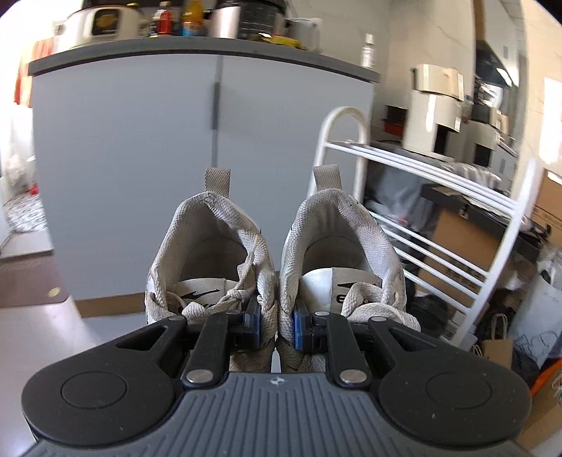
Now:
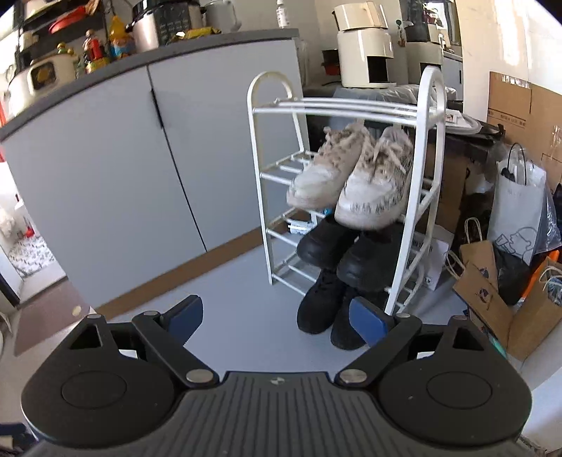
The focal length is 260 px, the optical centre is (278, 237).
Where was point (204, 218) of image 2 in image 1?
hidden
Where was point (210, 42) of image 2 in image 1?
[294, 55]
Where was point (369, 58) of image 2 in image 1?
[438, 126]
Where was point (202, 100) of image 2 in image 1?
[267, 114]
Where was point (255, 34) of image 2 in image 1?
[340, 65]
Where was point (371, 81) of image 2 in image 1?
[433, 150]
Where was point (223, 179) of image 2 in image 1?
[260, 209]
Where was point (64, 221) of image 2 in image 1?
[70, 192]
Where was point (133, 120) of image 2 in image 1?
[185, 108]
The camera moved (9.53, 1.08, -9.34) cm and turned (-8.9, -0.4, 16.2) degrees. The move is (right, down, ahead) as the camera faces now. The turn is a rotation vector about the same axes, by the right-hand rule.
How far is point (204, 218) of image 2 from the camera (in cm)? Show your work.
Match in image 1: hidden, so can't triangulate
Depth by eye ≈ 85.6 cm
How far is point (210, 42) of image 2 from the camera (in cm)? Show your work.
Match in image 1: (294, 55)
Lens distortion: too large to triangulate
Depth by eye ≈ 57.9 cm
